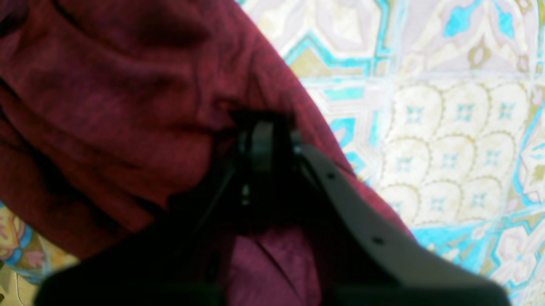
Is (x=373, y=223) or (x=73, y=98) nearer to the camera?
(x=373, y=223)

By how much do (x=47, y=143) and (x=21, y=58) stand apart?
35 mm

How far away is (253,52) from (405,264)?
97 millimetres

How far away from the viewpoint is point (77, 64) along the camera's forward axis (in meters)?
0.095

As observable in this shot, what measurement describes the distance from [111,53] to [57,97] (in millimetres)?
30

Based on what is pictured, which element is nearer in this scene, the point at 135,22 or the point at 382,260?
the point at 382,260

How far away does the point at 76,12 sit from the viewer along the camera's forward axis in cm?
9.2

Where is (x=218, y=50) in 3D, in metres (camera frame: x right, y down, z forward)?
(-0.025, -0.046, 0.104)

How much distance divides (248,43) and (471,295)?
0.109 metres

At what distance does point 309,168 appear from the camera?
3.36 inches

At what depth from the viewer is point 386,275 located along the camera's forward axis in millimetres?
47

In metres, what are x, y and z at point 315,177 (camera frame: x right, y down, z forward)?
(0.014, 0.008, 0.081)

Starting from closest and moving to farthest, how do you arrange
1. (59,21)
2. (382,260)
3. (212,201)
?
(382,260)
(212,201)
(59,21)

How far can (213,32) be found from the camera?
0.341 feet

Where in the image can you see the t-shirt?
(106,106)

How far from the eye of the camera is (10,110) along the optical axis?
100 mm

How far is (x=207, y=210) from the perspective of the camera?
67 millimetres

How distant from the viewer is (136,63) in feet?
0.319
